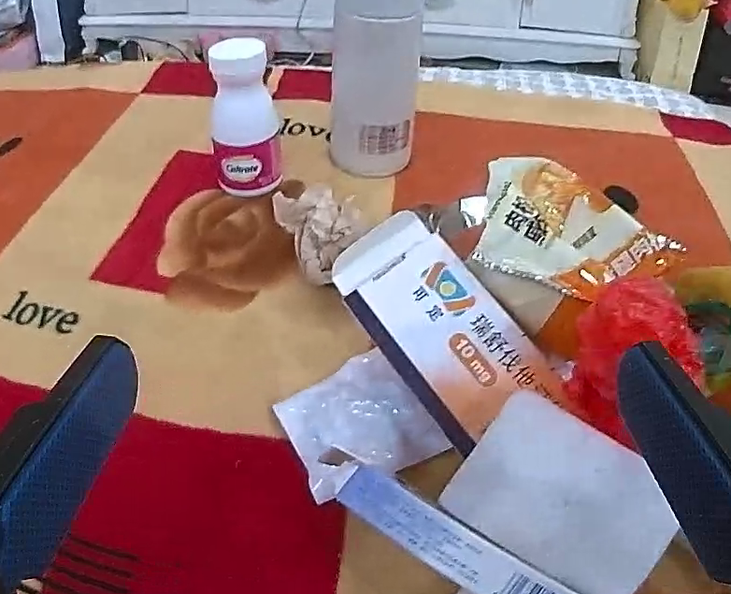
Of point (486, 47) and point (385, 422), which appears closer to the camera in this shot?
point (385, 422)

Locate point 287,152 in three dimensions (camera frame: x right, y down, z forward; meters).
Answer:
(-0.062, -0.113, 0.443)

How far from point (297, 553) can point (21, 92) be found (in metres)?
0.560

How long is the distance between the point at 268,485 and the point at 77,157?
33.5 cm

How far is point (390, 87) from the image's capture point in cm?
38.3

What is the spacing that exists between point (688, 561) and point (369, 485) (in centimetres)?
15.6

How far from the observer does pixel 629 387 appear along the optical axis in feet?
0.350

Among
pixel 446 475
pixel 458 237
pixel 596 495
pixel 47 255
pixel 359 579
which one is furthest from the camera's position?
pixel 47 255

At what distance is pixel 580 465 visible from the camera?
20.0 centimetres

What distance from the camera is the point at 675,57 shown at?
1.576 m

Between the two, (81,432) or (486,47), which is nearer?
(81,432)

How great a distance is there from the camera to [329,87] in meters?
0.528

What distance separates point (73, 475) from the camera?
0.085 m

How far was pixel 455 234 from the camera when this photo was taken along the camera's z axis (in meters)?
0.295

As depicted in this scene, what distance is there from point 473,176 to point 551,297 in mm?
209

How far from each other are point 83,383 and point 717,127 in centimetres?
61.2

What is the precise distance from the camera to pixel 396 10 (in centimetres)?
34.1

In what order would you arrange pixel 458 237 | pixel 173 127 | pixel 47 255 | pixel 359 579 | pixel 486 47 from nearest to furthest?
pixel 359 579
pixel 458 237
pixel 47 255
pixel 173 127
pixel 486 47

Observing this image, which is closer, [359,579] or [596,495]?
[596,495]

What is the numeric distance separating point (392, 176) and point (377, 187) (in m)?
0.020

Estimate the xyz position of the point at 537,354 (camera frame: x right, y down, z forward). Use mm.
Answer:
(74, 26, 243)

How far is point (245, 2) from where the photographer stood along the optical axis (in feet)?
5.316

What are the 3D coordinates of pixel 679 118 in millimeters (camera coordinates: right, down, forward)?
(324, -172, 509)
